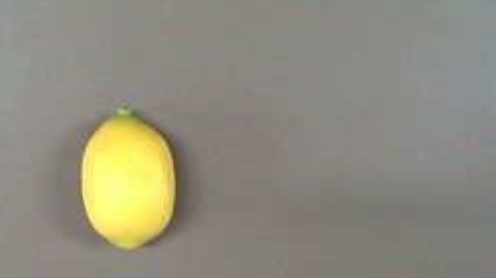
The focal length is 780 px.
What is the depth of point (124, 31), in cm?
54.5
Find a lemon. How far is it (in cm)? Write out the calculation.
Pixel: (130, 174)
Edges: (128, 109), (128, 248)
Size in the image = 248 − 109 = 139 px
True size ≈ 9.4 cm
Distance from the camera = focal length × true size ÷ size in the image = 780 × 9.4 ÷ 139 = 52.7 cm
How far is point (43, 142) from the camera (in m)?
0.556
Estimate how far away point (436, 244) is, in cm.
56.6
